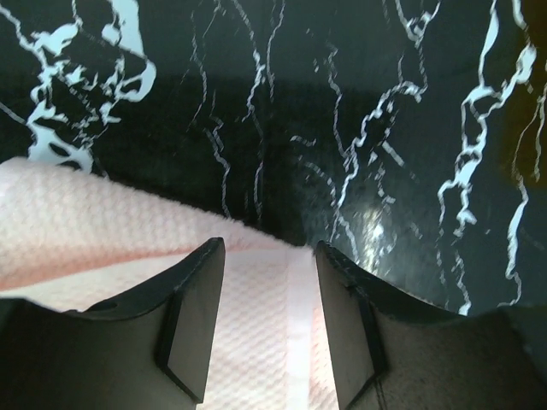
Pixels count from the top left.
**Question:** how far from the towel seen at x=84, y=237 are the gripper tips right now
[cm]
**Answer:** 8.5 cm

